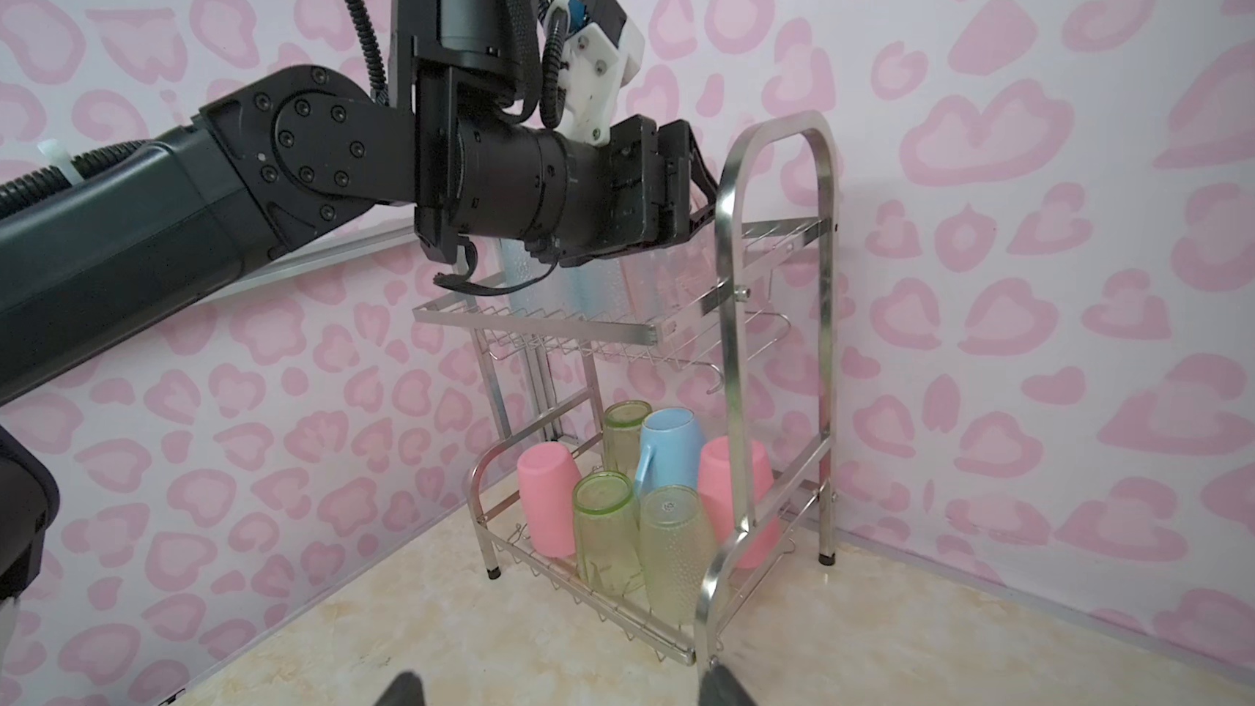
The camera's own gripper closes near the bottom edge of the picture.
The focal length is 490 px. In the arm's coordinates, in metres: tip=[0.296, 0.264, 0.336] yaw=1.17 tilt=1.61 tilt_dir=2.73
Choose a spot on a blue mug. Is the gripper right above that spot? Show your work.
Blue mug: at (670, 437)
Where the gripper would land: below the picture
Error right in the picture ≈ 0.090 m
Error up in the picture ≈ 0.401 m
Picture right, in the arm's axes = (cos(yaw), sin(yaw)) = (cos(1.17), sin(1.17)) = (0.390, 0.921)
Picture up, in the arm's axes = (-sin(yaw), cos(yaw)) = (-0.921, 0.390)
Move = error right · picture right + error up · picture up = 0.090 · (0.390, 0.921) + 0.401 · (-0.921, 0.390) = (-0.334, 0.239) m
Goal = tip + move = (0.296, 0.264) + (-0.334, 0.239) = (-0.038, 0.503) m
Distance to move = √((-0.334)² + 0.239²) = 0.411 m
Lined up (within 0.02 m)? 0.411 ≥ 0.02, so no
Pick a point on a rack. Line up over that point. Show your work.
Rack: at (675, 327)
Where the gripper would land: below the picture
Error right in the picture ≈ 0.073 m
Error up in the picture ≈ 0.213 m
Picture right, in the arm's axes = (cos(yaw), sin(yaw)) = (cos(1.17), sin(1.17)) = (0.390, 0.921)
Picture up, in the arm's axes = (-sin(yaw), cos(yaw)) = (-0.921, 0.390)
Move = error right · picture right + error up · picture up = 0.073 · (0.390, 0.921) + 0.213 · (-0.921, 0.390) = (-0.168, 0.150) m
Goal = tip + move = (0.296, 0.264) + (-0.168, 0.150) = (0.128, 0.414) m
Distance to move = √((-0.168)² + 0.150²) = 0.225 m
Lined up already (within 0.02 m)? 0.225 ≥ 0.02, so no
